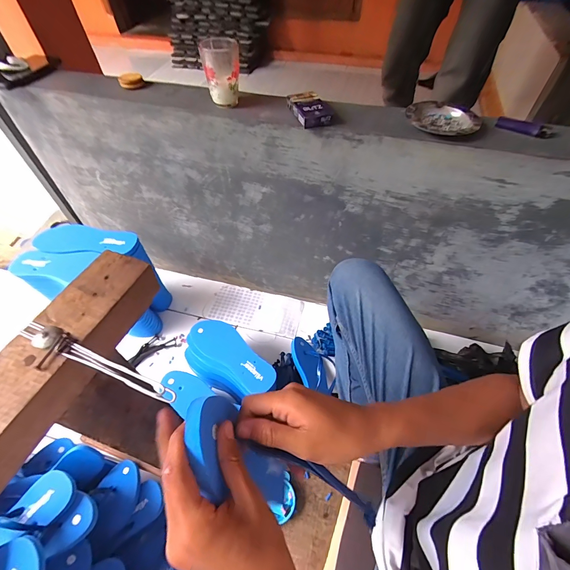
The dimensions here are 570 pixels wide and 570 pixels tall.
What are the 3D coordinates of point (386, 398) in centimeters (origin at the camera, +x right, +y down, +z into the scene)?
(15.8, 17.7, 47.5)

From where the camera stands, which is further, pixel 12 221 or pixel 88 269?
pixel 12 221

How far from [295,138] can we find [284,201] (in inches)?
5.67

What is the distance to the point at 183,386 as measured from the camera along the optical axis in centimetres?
65.6

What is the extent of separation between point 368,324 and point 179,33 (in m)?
2.083

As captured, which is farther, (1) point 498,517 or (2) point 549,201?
(2) point 549,201

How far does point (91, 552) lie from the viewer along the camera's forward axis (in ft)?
1.648

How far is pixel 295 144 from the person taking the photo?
560 mm

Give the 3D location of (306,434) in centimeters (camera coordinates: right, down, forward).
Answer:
(1.8, 13.0, 26.5)

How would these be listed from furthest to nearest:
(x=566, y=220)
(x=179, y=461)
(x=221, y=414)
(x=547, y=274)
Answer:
(x=547, y=274)
(x=566, y=220)
(x=221, y=414)
(x=179, y=461)

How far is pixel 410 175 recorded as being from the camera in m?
0.541

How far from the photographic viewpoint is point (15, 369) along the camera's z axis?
0.756 feet

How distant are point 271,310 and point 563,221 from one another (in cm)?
66.8

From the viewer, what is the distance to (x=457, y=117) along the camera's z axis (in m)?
0.513

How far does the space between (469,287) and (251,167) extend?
1.827ft

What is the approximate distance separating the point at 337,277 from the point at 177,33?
1994mm

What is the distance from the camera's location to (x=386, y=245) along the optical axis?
0.681 meters

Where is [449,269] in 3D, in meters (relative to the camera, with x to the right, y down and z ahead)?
(0.366, -0.033, 0.676)

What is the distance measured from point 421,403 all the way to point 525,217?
430mm

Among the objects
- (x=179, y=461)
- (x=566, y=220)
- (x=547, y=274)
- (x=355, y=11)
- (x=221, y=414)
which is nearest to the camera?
(x=179, y=461)

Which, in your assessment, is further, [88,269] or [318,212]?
[318,212]

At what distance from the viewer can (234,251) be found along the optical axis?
2.811 ft

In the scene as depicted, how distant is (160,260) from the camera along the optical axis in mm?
981
